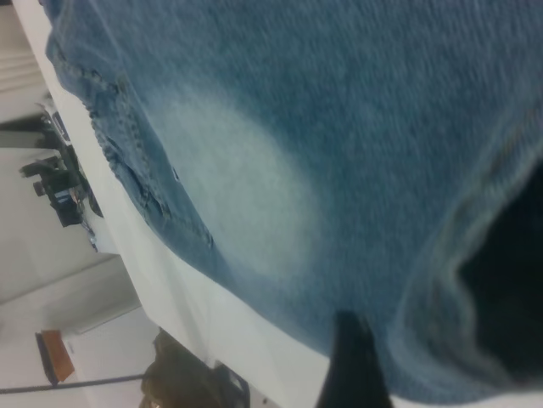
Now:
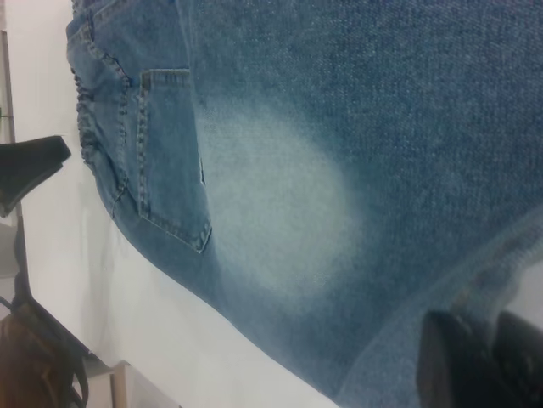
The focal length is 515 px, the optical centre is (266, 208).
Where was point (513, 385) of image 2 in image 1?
on the gripper
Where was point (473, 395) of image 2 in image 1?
on the gripper
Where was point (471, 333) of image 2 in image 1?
on the gripper
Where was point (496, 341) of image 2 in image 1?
on the gripper
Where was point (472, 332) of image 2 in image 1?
on the gripper
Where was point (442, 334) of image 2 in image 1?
on the gripper
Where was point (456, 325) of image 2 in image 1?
on the gripper
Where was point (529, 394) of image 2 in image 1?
on the gripper
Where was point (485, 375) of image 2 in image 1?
on the gripper
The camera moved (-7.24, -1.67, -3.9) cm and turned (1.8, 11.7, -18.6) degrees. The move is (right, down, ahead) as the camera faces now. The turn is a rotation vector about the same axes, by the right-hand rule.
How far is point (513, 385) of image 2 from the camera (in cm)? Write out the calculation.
In image 1: it moves with the camera, so can't triangulate
Estimated depth ≈ 9.4 cm
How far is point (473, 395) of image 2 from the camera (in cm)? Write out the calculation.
In image 1: it moves with the camera, so can't triangulate
Estimated depth ≈ 8.8 cm
